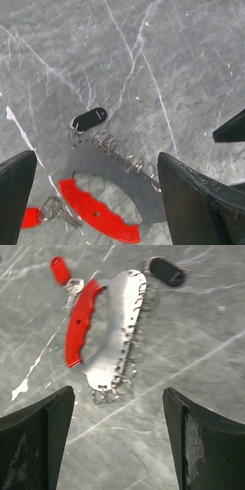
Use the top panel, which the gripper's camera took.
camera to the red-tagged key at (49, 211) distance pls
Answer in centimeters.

About 27.9 centimeters

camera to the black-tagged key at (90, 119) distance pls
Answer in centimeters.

About 32.1 centimeters

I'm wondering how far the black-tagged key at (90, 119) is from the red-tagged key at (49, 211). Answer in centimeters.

About 12.8 centimeters

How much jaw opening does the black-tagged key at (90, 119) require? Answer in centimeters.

About 2.3 centimeters

